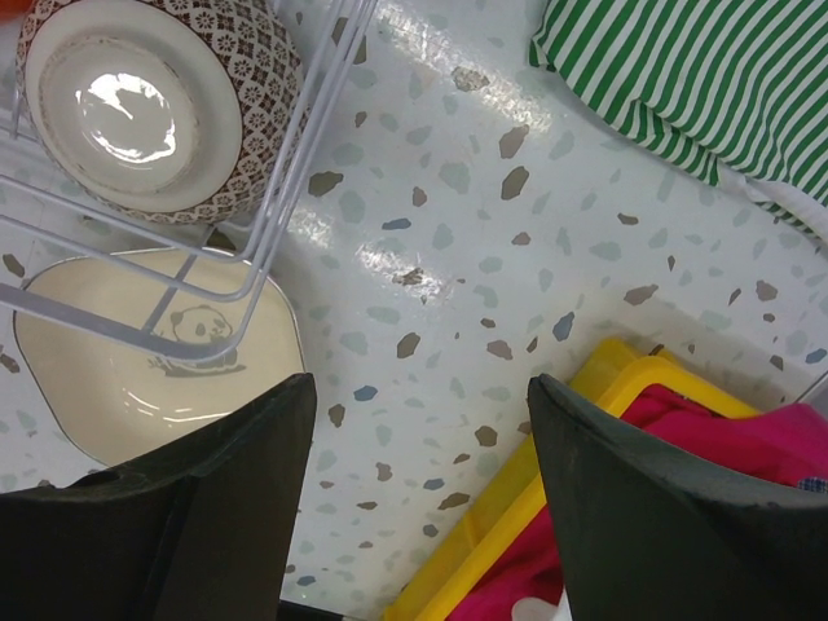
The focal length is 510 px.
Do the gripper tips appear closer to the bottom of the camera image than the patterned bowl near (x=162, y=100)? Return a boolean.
True.
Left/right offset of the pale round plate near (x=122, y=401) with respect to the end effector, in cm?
Close to 19.3 cm left.
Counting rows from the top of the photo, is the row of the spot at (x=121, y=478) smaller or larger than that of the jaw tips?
The row number is larger for the spot at (x=121, y=478).
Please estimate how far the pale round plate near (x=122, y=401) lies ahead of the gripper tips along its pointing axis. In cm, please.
About 8.4 cm along the axis.
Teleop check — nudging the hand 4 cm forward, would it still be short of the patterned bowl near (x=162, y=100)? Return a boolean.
True
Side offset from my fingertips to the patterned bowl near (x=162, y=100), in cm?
It's 9.0 cm left.
